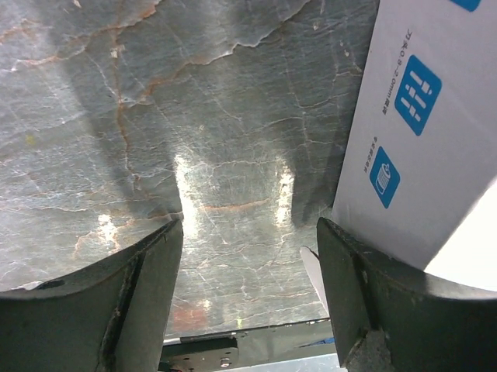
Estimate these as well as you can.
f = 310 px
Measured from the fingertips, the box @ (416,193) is 8 centimeters away.
